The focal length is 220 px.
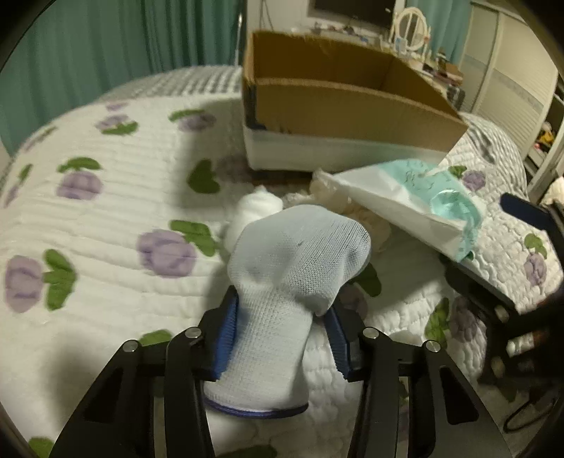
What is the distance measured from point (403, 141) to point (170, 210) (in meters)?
0.215

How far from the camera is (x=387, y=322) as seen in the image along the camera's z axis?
0.471 ft

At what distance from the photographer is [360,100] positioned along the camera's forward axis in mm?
122

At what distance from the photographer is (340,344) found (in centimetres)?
7.7

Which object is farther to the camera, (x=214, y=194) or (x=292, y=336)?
(x=214, y=194)

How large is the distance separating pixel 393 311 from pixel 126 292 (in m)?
0.196

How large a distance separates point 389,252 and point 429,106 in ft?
0.639

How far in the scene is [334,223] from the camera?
107 millimetres

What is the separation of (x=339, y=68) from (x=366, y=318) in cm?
32.3

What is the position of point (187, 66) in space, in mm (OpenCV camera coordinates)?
(-848, -1578, 1409)

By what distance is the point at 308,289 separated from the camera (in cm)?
9.3

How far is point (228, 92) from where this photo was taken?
0.914ft

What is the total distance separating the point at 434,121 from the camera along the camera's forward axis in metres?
0.135

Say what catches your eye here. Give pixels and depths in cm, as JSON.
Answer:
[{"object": "white quilt", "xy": [106, 197], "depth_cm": 14.1}, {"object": "white cotton ball", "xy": [261, 204], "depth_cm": 15.4}, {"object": "open cardboard box", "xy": [338, 106], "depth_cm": 12.6}, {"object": "white sock", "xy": [293, 268], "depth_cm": 9.8}]

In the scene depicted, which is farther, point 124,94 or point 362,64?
point 124,94

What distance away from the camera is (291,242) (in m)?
0.105

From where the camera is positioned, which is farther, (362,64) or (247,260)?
(362,64)

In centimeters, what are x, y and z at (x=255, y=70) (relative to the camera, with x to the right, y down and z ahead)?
(-3.3, -22.8, 23.4)
